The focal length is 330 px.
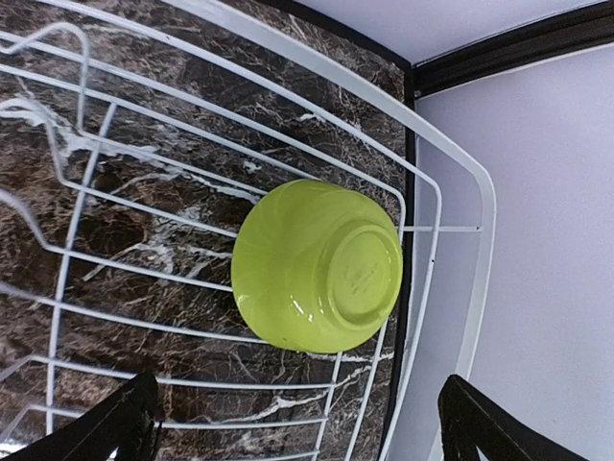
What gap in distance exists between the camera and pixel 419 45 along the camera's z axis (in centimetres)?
31.4

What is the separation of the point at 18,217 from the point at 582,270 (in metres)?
0.42

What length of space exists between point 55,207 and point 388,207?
26.1cm

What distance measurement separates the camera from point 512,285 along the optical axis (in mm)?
273

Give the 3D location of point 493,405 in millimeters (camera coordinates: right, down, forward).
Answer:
(52, 47, 69)

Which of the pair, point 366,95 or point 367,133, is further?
point 367,133

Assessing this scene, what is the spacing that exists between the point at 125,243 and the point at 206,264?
5.3 cm

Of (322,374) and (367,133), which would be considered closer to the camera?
(322,374)

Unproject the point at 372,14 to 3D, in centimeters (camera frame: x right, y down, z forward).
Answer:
(7.4, -21.4, 27.2)

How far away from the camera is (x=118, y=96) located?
171 millimetres

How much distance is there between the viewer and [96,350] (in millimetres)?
163

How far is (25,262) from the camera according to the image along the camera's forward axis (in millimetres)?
142

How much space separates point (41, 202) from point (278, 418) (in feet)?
0.73

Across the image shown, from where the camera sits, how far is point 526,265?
0.26 m

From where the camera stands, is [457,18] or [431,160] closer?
[457,18]

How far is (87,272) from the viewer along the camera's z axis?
0.16 metres

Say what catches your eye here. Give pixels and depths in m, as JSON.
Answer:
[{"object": "glossy lime-green bowl", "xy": [317, 264], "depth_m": 0.159}]

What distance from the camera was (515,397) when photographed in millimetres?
246
